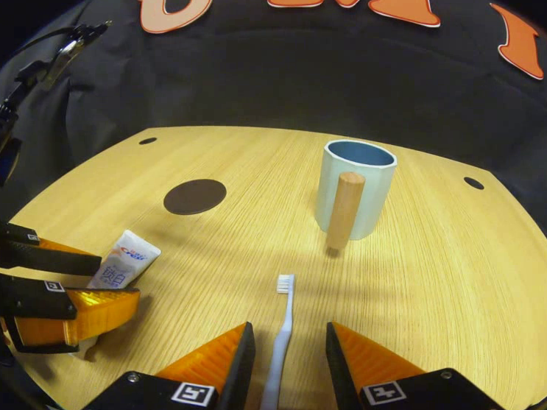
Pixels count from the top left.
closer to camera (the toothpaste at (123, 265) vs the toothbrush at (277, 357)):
The toothbrush.
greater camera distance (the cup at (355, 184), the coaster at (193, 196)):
The coaster.
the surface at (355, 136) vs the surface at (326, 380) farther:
The surface at (355, 136).
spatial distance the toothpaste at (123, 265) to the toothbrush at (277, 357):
6.8 inches.
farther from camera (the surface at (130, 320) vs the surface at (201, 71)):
The surface at (201, 71).
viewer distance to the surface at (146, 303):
7.0 inches.
